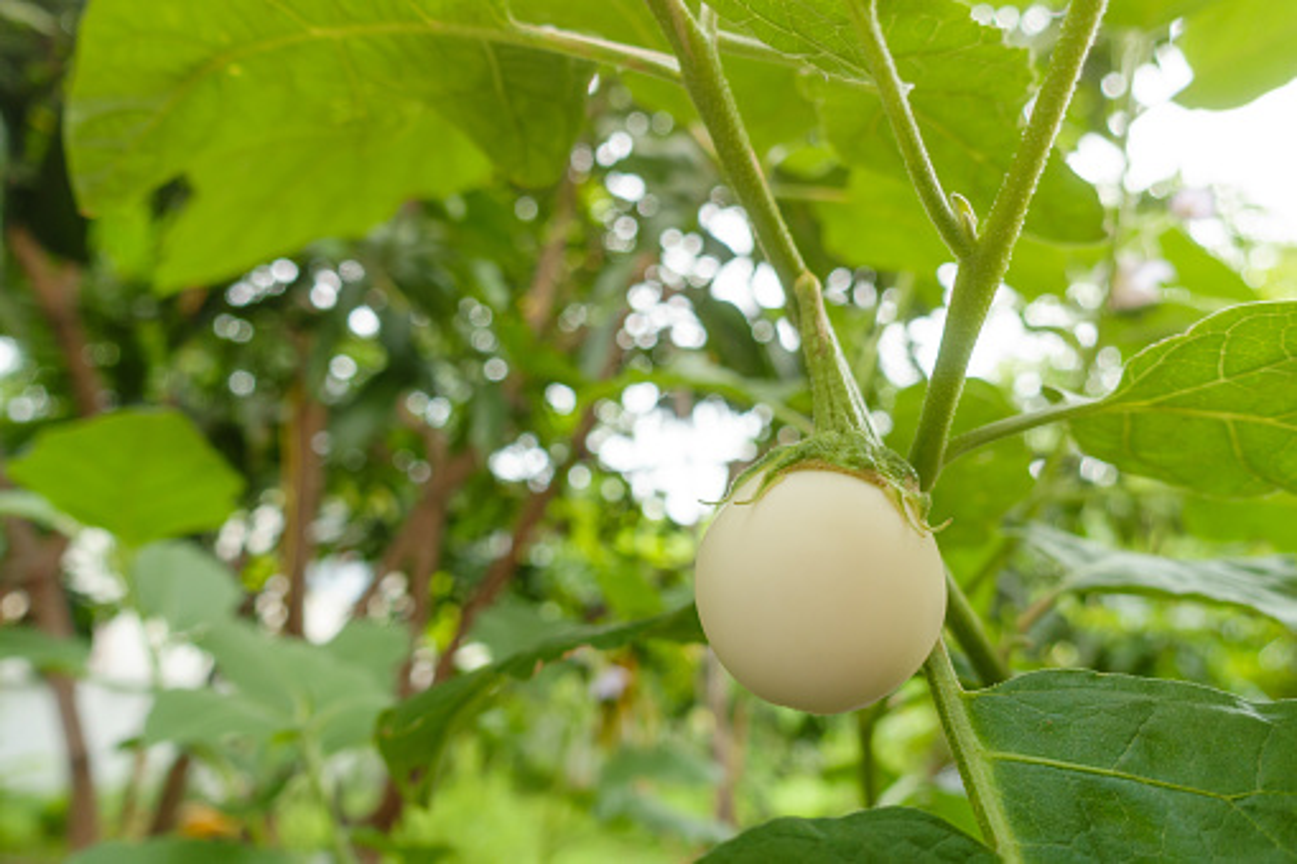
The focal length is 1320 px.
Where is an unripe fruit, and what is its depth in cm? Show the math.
Location: (819, 592)
Edge pixels: (707, 536), (931, 646)
Span in pixels = sqrt((931 - 707)^2 + (646 - 536)^2) = 250 px
Physical span ≈ 4.2 cm
Distance = focal length * physical span / span in pixels = 1320 * 4.2 / 250 = 22.2 cm
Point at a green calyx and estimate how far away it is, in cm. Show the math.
Location: (842, 462)
Edge pixels: (747, 467), (918, 480)
Span in pixels = sqrt((918 - 747)^2 + (480 - 467)^2) = 171 px
Physical span ≈ 2.9 cm
Distance = focal length * physical span / span in pixels = 1320 * 2.9 / 171 = 22.4 cm
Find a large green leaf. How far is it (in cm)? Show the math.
Location: (465, 691)
Edge pixels: (378, 742), (691, 605)
Span in pixels = sqrt((691 - 378)^2 + (742 - 605)^2) = 342 px
Physical span ≈ 7.7 cm
Distance = focal length * physical span / span in pixels = 1320 * 7.7 / 342 = 29.7 cm
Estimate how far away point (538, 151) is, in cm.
33.9
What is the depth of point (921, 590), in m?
0.221
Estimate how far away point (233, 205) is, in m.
0.430
